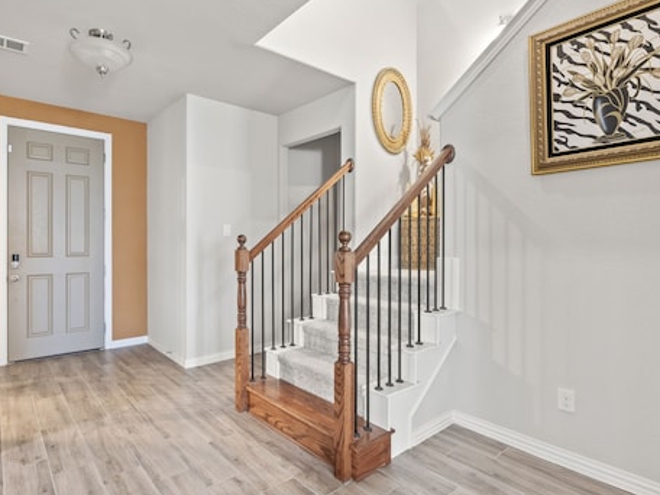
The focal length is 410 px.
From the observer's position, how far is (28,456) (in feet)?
6.78

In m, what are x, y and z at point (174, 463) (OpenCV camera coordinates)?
(-0.83, 1.14, 2.08)

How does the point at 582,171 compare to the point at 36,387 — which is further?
the point at 36,387

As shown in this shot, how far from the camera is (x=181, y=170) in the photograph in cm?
373

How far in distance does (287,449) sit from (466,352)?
4.11 ft

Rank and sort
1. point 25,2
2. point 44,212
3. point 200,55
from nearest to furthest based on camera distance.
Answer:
point 25,2, point 200,55, point 44,212

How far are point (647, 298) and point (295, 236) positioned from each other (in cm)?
298

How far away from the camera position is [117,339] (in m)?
4.18

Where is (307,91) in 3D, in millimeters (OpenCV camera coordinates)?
(-223, -1418, 3664)

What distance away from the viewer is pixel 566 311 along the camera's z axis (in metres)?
2.27

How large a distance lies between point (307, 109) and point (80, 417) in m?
3.22

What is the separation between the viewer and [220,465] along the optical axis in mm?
2092

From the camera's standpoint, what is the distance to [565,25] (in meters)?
2.24

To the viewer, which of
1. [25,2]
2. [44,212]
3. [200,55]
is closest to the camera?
[25,2]

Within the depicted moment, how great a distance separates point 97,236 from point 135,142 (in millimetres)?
1128

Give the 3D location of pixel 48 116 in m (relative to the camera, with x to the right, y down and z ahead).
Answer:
(-2.80, -1.30, 3.73)

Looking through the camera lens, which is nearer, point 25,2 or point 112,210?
point 25,2

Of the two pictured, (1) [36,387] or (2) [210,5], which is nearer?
(2) [210,5]

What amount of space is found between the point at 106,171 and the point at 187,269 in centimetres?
153

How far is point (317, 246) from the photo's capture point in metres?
4.51

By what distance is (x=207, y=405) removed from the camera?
283 centimetres

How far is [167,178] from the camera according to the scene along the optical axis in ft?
13.0

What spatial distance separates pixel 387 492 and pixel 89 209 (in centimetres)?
378
